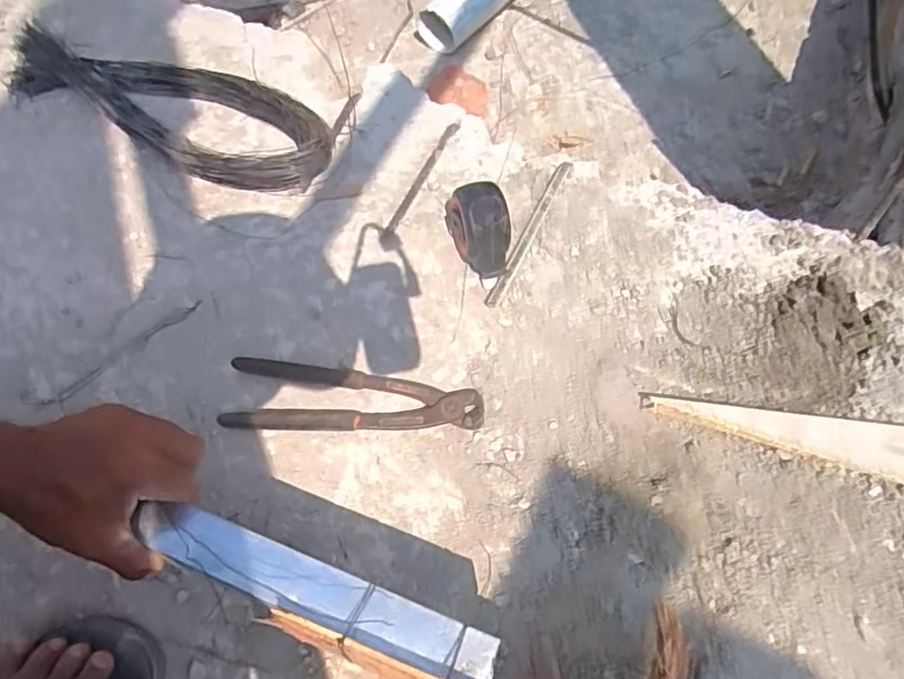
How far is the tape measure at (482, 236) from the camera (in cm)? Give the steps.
Opposite edges: (469, 183), (493, 278)
True size ≈ 8.9 cm
Size in pixels = √((493 - 469)² + (278 - 183)²) = 98 px
Focal length ≈ 590 px
Distance from the camera = focal length × true size / size in pixels = 590 × 8.9 / 98 = 53.6 cm
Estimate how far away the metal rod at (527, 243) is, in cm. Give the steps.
Opposite edges: (567, 161), (489, 307)
True size ≈ 15.9 cm
Size in pixels = √((567 - 489)² + (307 - 161)²) = 166 px
Distance from the camera = focal length × true size / size in pixels = 590 × 15.9 / 166 = 56.5 cm
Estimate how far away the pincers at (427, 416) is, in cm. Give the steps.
Opposite edges: (241, 411), (479, 427)
True size ≈ 20.4 cm
Size in pixels = √((479 - 241)² + (427 - 411)²) = 239 px
Distance from the camera = focal length × true size / size in pixels = 590 × 20.4 / 239 = 50.4 cm
